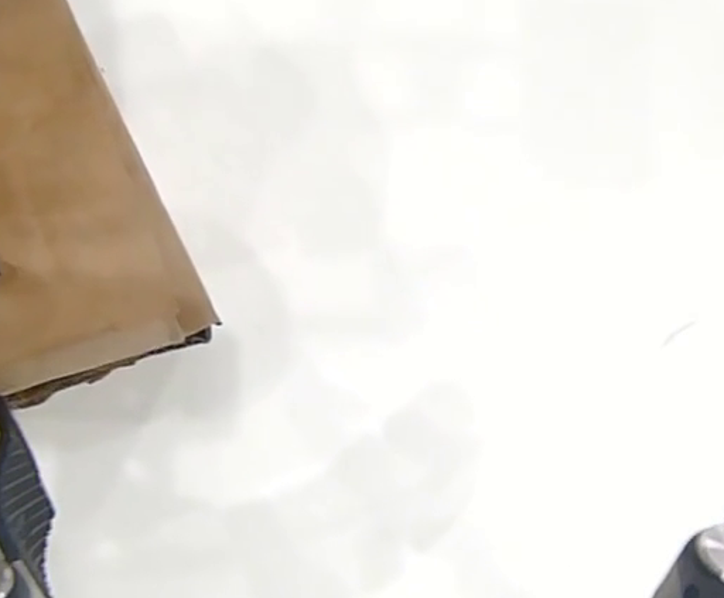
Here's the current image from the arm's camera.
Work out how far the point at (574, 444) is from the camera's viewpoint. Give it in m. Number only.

0.257

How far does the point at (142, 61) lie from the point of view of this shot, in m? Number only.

0.214

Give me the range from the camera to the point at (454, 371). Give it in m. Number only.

0.243

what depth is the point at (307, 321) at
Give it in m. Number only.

0.228

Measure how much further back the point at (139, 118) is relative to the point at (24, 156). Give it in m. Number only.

0.097

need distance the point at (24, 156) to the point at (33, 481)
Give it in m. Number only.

0.054

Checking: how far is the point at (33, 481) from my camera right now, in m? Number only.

0.107

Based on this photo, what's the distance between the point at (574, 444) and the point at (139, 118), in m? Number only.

0.192

